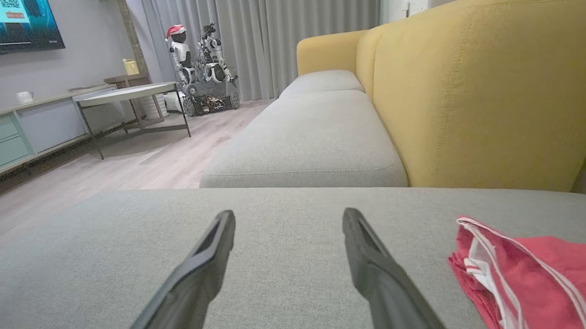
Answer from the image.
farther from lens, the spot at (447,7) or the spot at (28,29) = spot at (28,29)
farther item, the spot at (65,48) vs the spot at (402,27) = spot at (65,48)
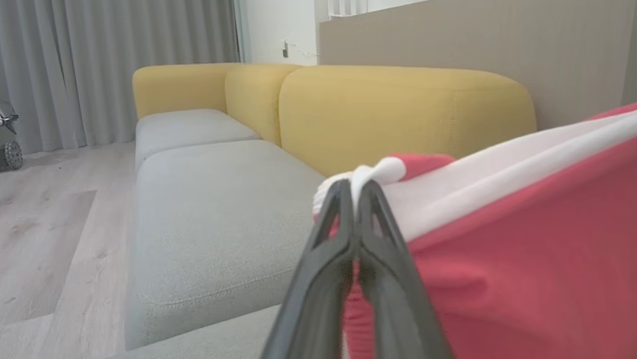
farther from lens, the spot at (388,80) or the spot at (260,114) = spot at (260,114)
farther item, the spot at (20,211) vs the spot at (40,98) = spot at (40,98)
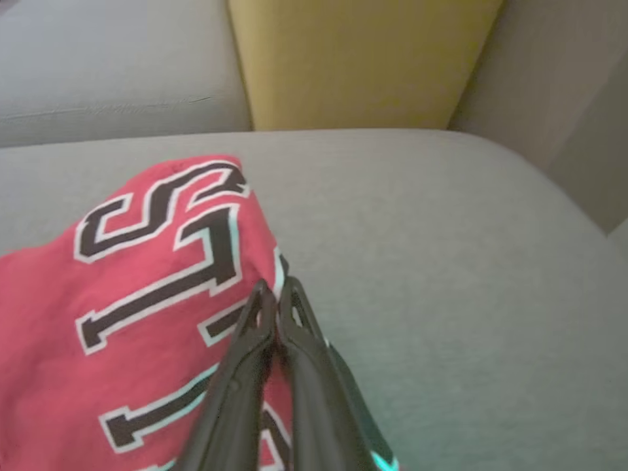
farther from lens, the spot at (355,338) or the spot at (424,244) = spot at (424,244)
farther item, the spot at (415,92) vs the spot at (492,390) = spot at (415,92)
